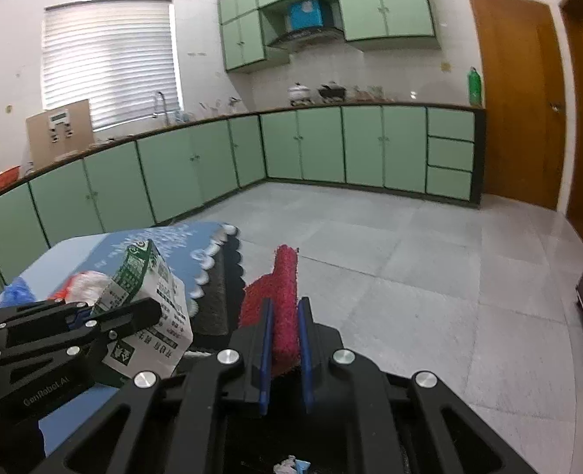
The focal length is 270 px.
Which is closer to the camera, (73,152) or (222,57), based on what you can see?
(73,152)

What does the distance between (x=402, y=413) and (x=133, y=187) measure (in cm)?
207.2

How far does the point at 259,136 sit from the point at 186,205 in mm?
1083

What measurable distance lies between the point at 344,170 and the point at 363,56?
4.009ft

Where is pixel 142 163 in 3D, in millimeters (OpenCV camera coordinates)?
(-1108, -556, 1719)

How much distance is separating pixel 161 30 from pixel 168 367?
3062 mm

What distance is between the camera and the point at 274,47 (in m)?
2.324

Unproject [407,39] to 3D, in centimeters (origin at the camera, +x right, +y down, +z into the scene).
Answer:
(94.1, -159.2, 156.1)

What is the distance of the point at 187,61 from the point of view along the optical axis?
88.43 inches

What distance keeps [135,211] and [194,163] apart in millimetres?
645

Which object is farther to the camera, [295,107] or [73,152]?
[295,107]

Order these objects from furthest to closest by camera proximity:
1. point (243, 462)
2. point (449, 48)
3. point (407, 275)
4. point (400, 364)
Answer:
point (449, 48) → point (407, 275) → point (400, 364) → point (243, 462)

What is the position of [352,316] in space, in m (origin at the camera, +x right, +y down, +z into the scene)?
(0.230, 0.298, 0.957)

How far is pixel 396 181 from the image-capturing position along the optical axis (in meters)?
2.044

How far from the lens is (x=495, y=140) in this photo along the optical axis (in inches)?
68.61

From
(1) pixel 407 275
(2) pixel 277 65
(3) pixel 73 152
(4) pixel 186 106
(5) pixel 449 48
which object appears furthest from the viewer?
(2) pixel 277 65

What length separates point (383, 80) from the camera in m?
2.146

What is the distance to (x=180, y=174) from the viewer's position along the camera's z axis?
2.007 meters

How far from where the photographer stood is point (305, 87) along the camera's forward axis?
240.8cm

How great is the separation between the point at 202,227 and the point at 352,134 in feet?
6.235

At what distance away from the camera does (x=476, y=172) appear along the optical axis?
159.0 cm

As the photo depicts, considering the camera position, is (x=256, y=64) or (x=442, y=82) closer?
(x=442, y=82)

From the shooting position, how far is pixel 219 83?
8.684ft
